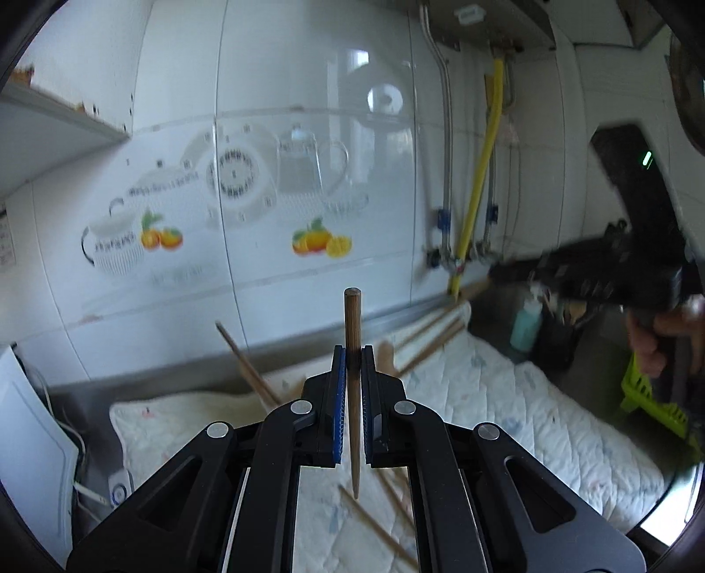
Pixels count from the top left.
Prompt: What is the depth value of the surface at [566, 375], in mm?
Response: 458 mm

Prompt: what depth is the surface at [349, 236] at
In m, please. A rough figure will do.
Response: 0.44 m

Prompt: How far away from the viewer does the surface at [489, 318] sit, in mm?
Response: 695 mm

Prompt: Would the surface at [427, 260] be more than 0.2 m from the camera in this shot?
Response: Yes

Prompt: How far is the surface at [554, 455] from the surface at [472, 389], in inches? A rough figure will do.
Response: 9 in

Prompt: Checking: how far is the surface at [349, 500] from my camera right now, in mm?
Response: 277 mm

